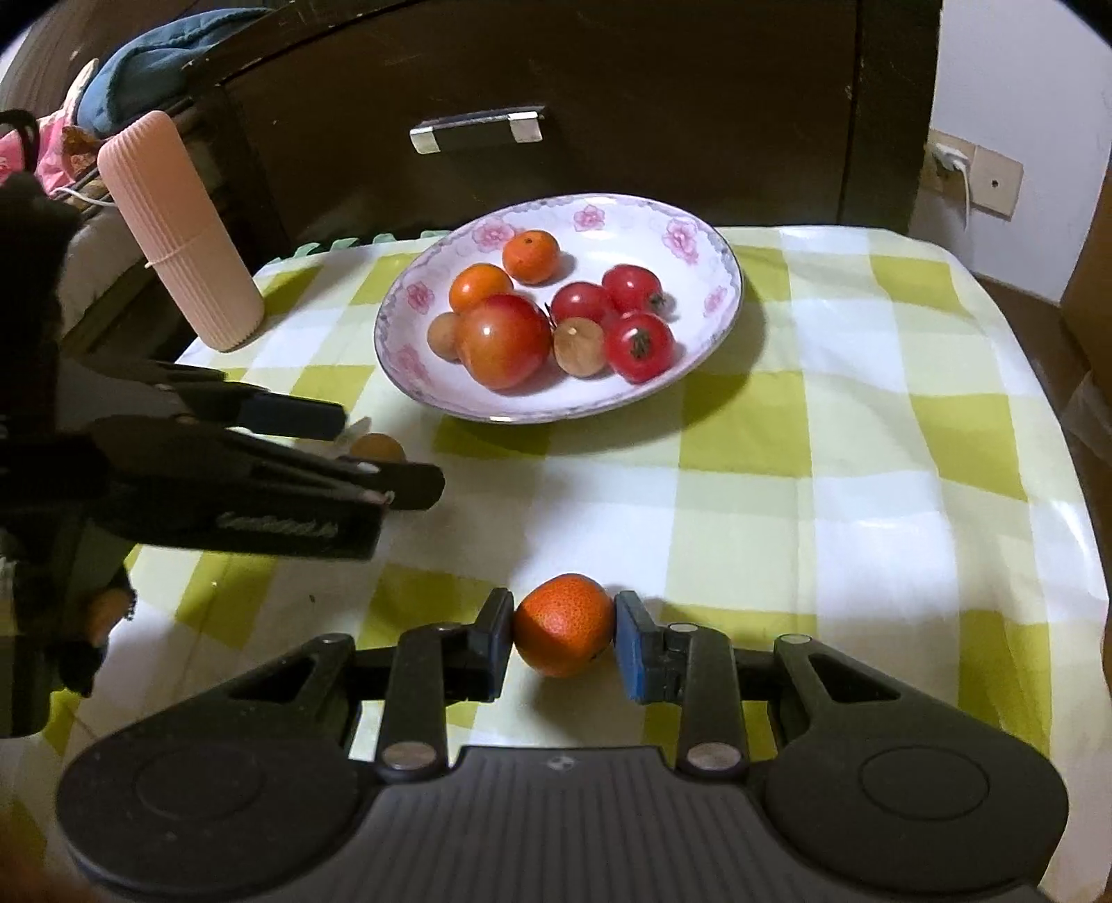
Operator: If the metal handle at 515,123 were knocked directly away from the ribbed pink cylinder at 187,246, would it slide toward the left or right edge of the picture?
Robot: right
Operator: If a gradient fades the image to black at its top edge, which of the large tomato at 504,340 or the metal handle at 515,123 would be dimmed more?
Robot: the metal handle
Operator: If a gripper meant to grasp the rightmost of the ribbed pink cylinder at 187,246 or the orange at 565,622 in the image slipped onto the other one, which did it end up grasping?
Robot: the ribbed pink cylinder
